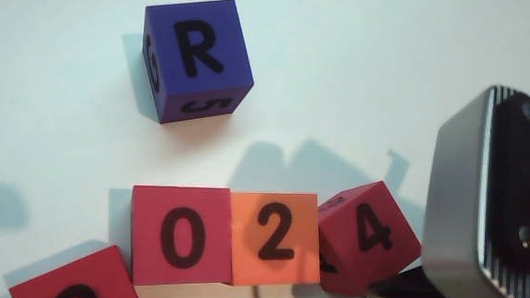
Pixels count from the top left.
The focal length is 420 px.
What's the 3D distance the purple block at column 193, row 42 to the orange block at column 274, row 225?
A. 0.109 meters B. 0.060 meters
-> A
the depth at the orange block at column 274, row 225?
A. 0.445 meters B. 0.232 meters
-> B
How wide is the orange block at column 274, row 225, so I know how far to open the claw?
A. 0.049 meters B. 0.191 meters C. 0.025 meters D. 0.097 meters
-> A
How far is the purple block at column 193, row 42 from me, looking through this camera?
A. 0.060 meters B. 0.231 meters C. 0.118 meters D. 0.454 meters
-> B
